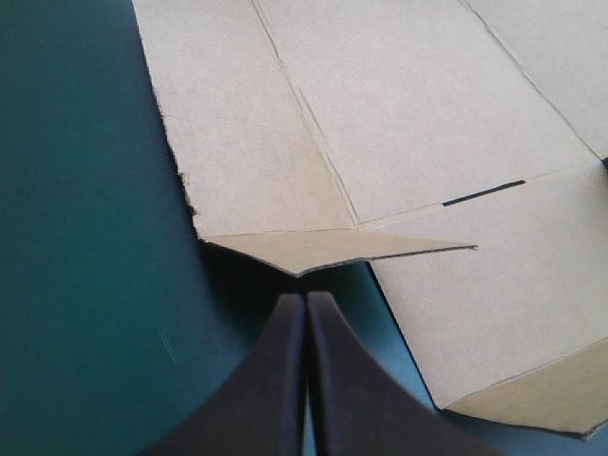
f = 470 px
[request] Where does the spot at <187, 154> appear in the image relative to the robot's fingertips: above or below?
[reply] above
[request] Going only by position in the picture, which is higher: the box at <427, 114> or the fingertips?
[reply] the box at <427, 114>
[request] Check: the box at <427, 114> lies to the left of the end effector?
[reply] no
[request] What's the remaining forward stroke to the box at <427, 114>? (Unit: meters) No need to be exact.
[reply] 0.24m
